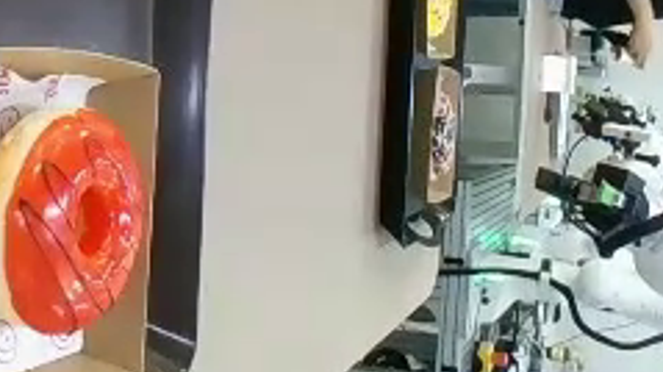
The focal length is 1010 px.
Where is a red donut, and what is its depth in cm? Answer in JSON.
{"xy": [62, 192], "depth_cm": 37.4}
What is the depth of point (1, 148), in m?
0.361
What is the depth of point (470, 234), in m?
2.873
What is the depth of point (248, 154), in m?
0.653
